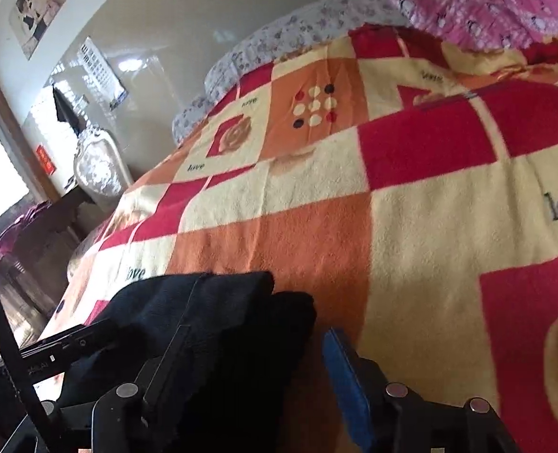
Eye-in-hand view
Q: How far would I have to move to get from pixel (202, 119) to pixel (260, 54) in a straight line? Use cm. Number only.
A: 33.6
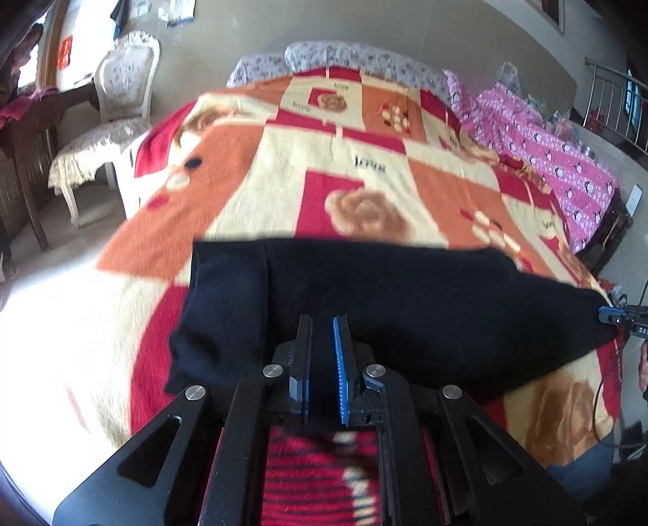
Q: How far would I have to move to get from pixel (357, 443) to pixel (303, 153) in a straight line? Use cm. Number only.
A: 37.1
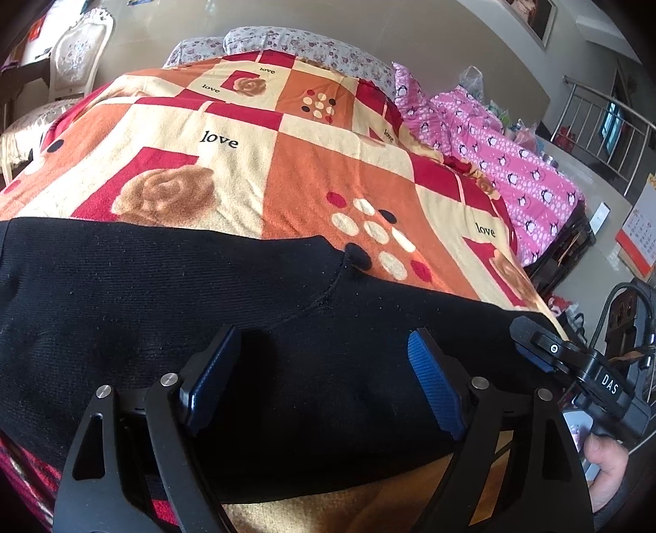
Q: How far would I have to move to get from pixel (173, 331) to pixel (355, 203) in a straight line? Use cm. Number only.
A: 26.1
